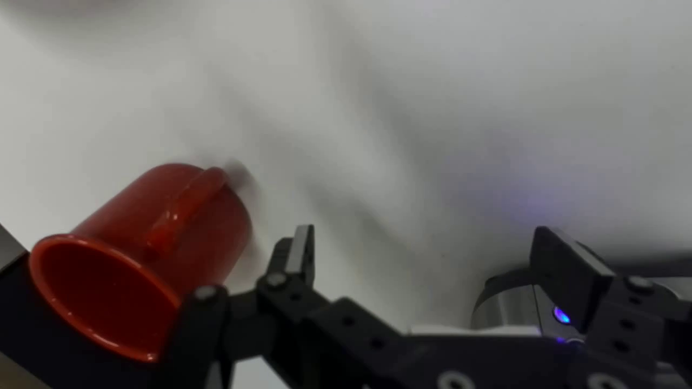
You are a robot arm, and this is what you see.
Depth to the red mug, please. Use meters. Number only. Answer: 0.249
